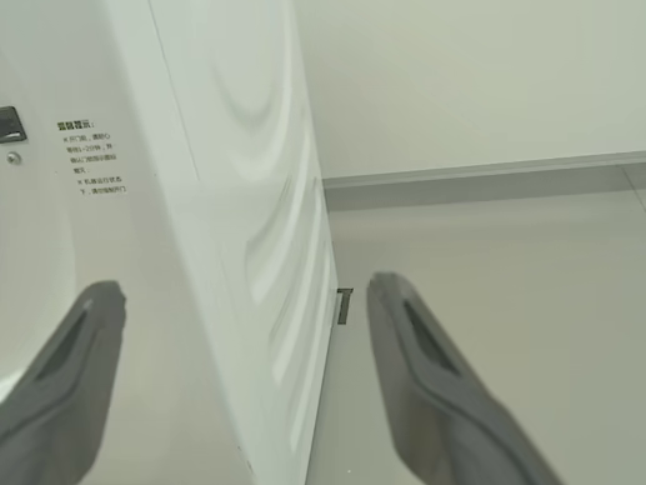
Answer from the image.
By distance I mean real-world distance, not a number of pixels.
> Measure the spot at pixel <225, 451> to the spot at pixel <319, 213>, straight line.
15.2 inches
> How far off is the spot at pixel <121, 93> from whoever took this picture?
12.2 inches
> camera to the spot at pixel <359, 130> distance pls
40.0 inches
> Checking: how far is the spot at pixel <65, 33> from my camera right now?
11.6 inches
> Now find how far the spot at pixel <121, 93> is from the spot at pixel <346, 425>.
21.1 inches
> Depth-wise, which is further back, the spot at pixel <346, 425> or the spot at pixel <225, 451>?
The spot at pixel <346, 425>
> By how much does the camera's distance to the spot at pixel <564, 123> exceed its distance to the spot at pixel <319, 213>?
8.2 inches
